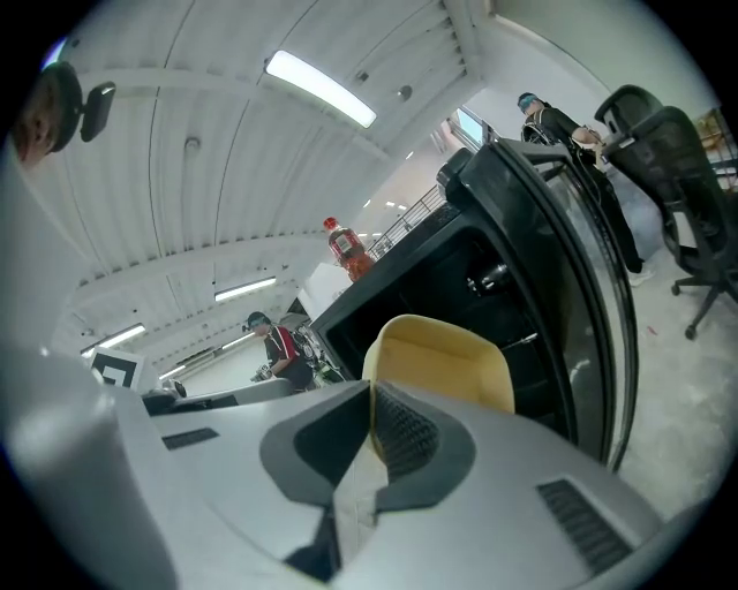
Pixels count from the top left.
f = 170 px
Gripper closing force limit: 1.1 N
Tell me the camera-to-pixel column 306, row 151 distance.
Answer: around 1.54 m
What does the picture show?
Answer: A gripper's wide-angle view shows its jaws at a yellow container by an open black appliance, with a bottle on top and people in a bright room.
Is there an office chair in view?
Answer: Yes, there is a black office chair on the right.
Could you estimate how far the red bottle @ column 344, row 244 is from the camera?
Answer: around 0.33 m
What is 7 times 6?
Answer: Seven times six is 42.
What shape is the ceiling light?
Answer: The ceiling light is a long rectangle.
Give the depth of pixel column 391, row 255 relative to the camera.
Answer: around 0.21 m
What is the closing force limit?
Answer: 1.1 N
